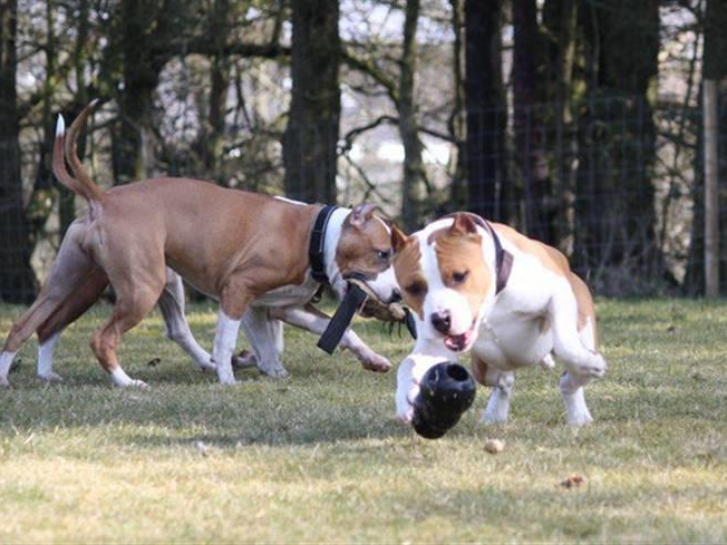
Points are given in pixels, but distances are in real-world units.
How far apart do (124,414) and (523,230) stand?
33.4ft

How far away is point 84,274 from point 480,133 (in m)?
8.74

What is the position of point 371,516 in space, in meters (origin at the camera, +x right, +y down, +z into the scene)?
(0.02, 0.68, 4.43)

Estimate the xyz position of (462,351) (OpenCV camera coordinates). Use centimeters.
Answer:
(34, 27, 551)

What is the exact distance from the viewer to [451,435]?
587cm

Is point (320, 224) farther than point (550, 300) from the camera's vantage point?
Yes

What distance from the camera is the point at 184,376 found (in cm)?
849

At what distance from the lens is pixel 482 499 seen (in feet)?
15.2

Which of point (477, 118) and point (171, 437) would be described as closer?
point (171, 437)

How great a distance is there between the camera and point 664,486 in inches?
190

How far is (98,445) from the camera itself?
5.67 m

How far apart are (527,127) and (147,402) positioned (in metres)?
9.49

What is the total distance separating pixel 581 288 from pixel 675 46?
1193 centimetres

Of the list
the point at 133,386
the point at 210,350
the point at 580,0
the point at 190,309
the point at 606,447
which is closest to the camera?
the point at 606,447

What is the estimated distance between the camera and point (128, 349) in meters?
9.91

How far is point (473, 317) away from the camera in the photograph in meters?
5.39

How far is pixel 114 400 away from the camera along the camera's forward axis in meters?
7.04

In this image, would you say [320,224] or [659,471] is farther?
[320,224]

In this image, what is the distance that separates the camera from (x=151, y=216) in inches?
318

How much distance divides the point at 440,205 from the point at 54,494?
12916mm

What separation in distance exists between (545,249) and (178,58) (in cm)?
1220

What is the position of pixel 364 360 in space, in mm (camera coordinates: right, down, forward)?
(3, 449, 8125)

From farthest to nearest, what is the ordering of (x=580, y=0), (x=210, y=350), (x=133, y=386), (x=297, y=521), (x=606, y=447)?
(x=580, y=0) → (x=210, y=350) → (x=133, y=386) → (x=606, y=447) → (x=297, y=521)
